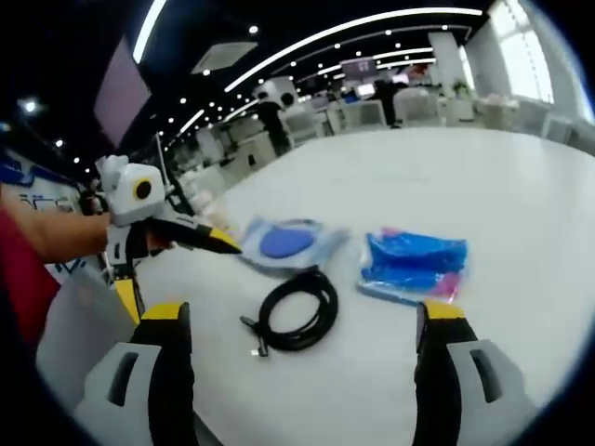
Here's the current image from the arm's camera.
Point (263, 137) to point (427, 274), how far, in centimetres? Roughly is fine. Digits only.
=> 488
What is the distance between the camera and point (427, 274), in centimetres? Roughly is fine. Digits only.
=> 18
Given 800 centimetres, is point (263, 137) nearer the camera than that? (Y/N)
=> Y
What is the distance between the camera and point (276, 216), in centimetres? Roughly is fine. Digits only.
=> 45
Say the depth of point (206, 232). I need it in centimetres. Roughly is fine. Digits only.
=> 24
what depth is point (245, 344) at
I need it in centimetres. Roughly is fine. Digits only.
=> 20
